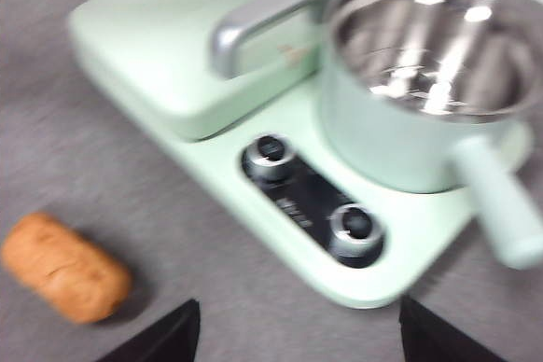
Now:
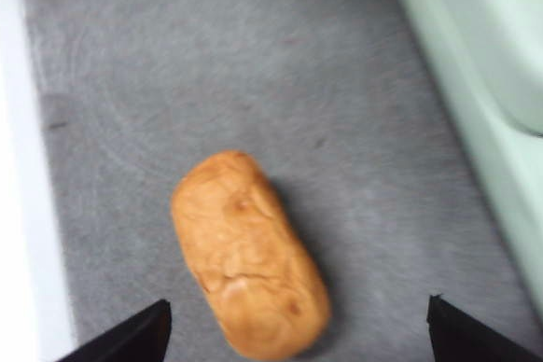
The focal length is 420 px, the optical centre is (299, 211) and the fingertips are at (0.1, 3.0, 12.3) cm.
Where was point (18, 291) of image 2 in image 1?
out of view
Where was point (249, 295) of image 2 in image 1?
[63, 278]
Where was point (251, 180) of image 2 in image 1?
[43, 223]
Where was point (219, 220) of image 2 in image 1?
[30, 249]
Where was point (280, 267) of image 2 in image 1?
[77, 257]
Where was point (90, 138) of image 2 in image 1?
out of view
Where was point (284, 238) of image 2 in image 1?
[73, 242]
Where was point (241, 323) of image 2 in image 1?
[64, 296]
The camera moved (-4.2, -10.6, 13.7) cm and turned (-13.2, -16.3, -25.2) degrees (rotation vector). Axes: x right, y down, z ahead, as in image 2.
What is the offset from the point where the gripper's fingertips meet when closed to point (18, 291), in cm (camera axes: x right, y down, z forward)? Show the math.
Same point in image 1: out of view, so can't triangulate
Estimated depth ≈ 20.5 cm
Right of the camera = (x - centre x) * depth / focal length = (18 - 299) * 20.5 / 420 = -13.7 cm
Down from the camera = (y - centre y) * depth / focal length = (291 - 211) * 20.5 / 420 = 3.9 cm
From the fingertips = (right, down, depth) - fingertips = (-13.7, 3.9, 20.5) - (0.1, 3.0, 12.3) = (-13.8, 0.9, 8.2) cm
Between the fingers? no
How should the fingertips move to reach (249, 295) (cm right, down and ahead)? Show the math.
Same point in image 1: (63, 278)
Lens distortion: small
With the camera's turn undone = (63, 278) rotated by (13.2, 16.3, 25.2) degrees = (212, 109)
Disparity in y = 109 - 295 = -186 px
Pixels from centre = 109 - 211 = -102 px
Depth = (focal length * move down - pixels from centre * move ahead) / disparity = (420 * (-10.6) - (-102) * 13.7) / (-186) = (-4452 - (-1397.4)) / (-186) = -3054.6 / (-186) = 16.4 cm
Right of the camera = (x - centre x) * depth / focal length = (249 - 299) * 16.4 / 420 = -2.0 cm
Down from the camera = (y - centre y) * depth / focal length = (295 - 211) * 16.4 / 420 = 3.3 cm
From the fingertips = (right, down, depth) - fingertips = (-2.0, 3.3, 16.4) - (0.1, 3.0, 12.3) = (-2.1, 0.3, 4.1) cm
Between the fingers? no
